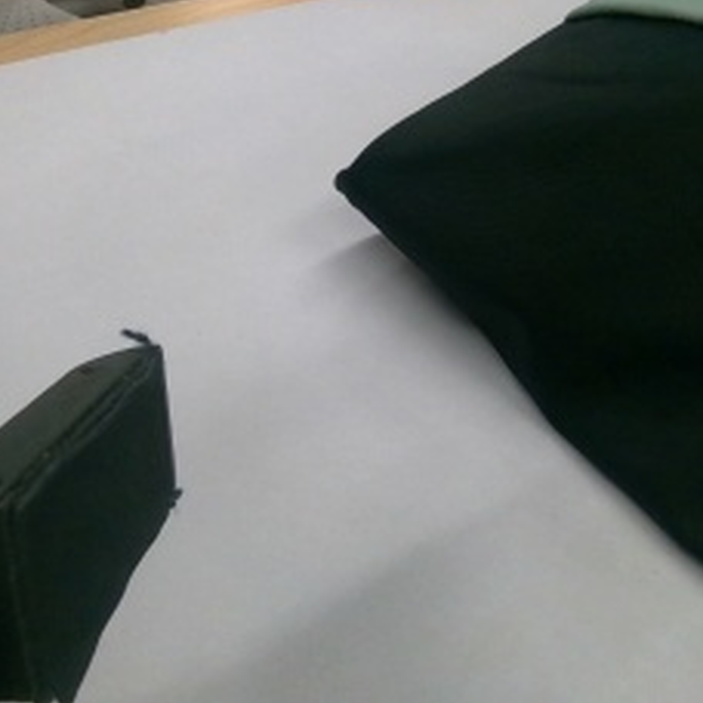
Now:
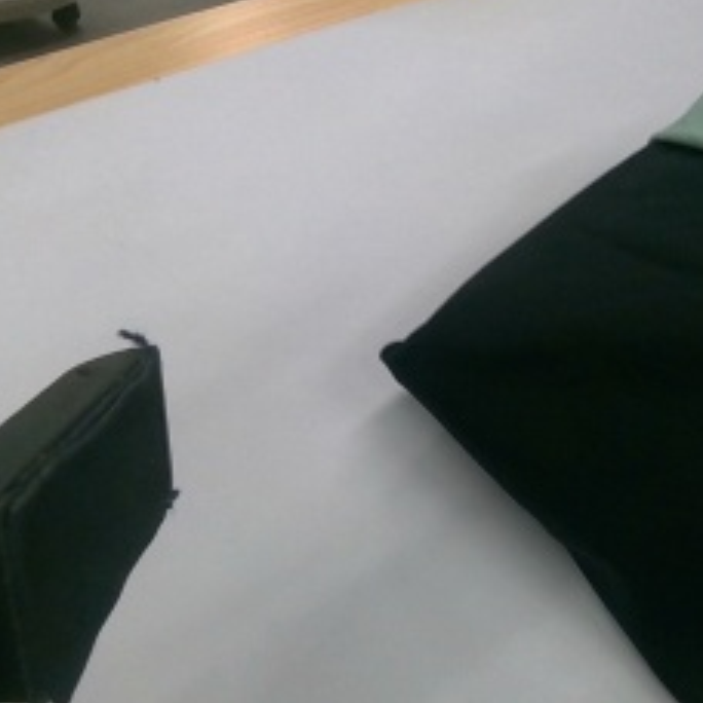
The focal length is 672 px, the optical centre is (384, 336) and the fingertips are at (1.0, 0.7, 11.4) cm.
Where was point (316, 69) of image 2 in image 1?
[301, 27]
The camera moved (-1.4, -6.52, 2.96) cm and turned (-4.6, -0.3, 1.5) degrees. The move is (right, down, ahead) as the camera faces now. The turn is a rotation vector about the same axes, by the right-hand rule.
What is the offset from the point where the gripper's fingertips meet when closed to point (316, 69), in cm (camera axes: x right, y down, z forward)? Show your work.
Same point in image 1: (301, 27)
Lens distortion: small
Without the rotation = (301, 27) rotated by (4.6, 0.3, -1.5) degrees = (292, -38)
Disparity in y = -38 − 69 = -107 px
Pixels from centre = -38 − 336 = -374 px
Depth = (focal length × move down − pixels from centre × move ahead) ÷ disparity = (672 × (-6.52) − (-374) × 2.96) ÷ (-107) = (-4381.44 − (-1107.04)) ÷ (-107) = -3274.4 ÷ (-107) = 30.6 cm
Right of the camera = (x − centre x) × depth ÷ focal length = (316 − 384) × 30.6 ÷ 672 = -3.1 cm
Down from the camera = (y − centre y) × depth ÷ focal length = (69 − 336) × 30.6 ÷ 672 = -12.2 cm
From the fingertips = (right, down, depth) − fingertips = (-3.1, -12.2, 30.6) − (1.0, 0.7, 11.4) = (-4.1, -12.9, 19.2) cm
Would closing now pinch that exact spot? no
